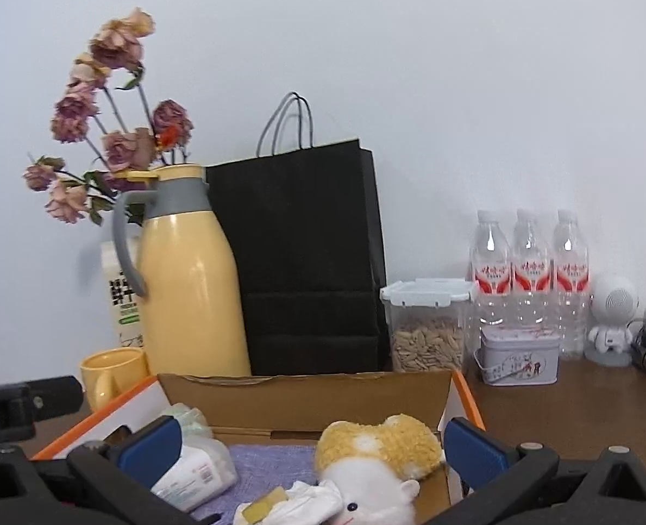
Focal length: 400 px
pixel (143, 314) depth (from camera) - 47.1 cm
sensor-to-pixel (591, 44) distance - 49.5 cm
proximity winner pixel (74, 27) vs the brown wooden table @ (612, 421) - the brown wooden table @ (612, 421)
